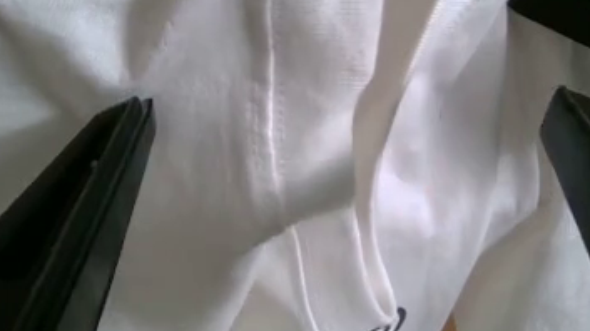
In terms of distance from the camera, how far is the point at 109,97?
6.25 inches

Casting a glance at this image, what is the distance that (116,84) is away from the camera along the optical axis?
15.7cm

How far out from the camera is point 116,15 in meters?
0.152

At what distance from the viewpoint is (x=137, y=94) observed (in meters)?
0.159

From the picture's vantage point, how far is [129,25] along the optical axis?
0.153 m
